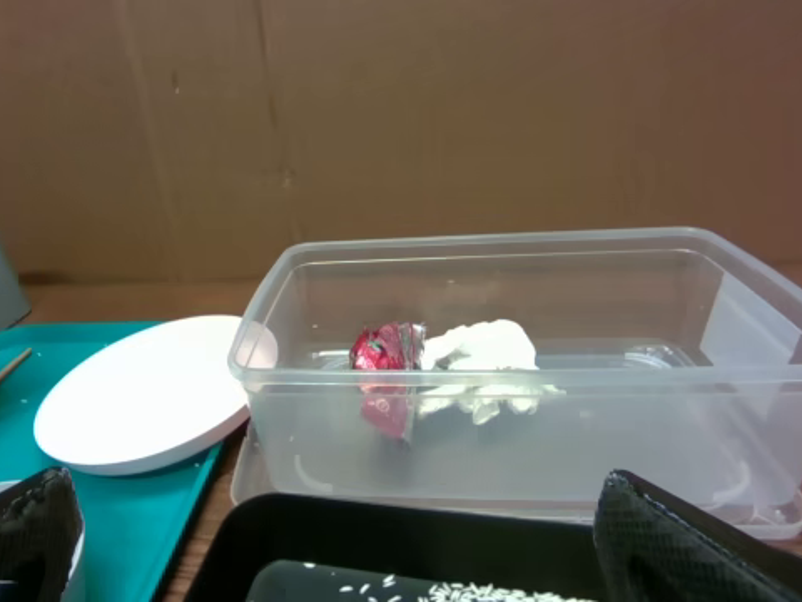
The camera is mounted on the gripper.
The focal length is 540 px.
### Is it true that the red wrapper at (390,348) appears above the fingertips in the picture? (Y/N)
Y.

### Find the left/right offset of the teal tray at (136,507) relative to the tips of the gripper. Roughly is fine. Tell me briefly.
Estimate: 13cm to the left.

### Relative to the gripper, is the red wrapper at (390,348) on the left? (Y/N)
N.

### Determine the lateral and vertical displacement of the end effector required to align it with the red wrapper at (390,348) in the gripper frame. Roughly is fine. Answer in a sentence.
Shift 4cm to the right and 13cm down.

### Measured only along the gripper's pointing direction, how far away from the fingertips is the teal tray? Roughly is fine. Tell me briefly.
Around 18cm forward.

